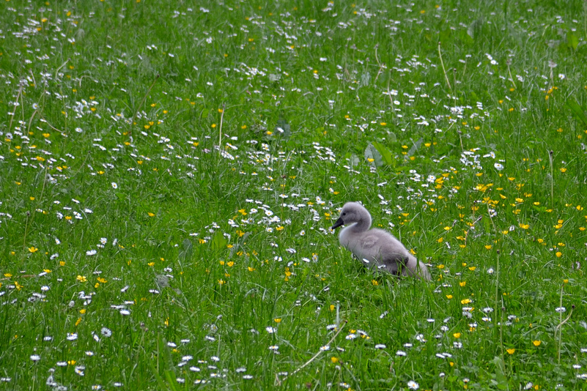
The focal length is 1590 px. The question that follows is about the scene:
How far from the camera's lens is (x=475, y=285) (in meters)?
12.2

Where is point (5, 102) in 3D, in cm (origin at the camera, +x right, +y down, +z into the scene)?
(-324, -105, 1812)

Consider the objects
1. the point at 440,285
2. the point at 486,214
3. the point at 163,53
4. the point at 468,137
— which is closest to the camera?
the point at 440,285

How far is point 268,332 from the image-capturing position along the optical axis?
10.7 meters

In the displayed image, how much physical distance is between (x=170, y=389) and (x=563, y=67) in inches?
487

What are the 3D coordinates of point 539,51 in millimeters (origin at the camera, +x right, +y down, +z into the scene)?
(3418, -2001, 22037)

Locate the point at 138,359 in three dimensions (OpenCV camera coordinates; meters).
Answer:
(-0.99, 1.05, 10.25)

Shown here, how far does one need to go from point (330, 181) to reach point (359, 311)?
14.8ft

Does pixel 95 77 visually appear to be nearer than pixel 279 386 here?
No

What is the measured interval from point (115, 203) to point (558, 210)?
13.6 feet

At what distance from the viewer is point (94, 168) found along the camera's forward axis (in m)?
16.2

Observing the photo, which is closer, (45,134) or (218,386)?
(218,386)

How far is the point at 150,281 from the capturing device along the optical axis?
1228 cm

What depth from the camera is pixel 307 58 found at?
21.8 m

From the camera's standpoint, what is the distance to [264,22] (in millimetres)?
23696

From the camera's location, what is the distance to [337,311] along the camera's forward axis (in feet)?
36.1

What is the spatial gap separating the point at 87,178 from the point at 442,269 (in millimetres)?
4425

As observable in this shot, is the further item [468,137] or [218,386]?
[468,137]

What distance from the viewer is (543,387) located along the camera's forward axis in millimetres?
10112

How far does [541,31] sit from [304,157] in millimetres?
7121

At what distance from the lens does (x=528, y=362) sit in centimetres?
1053

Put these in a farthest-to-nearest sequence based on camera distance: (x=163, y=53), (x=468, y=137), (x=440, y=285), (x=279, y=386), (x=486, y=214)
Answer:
1. (x=163, y=53)
2. (x=468, y=137)
3. (x=486, y=214)
4. (x=440, y=285)
5. (x=279, y=386)

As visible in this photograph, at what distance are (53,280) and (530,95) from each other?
28.6 feet
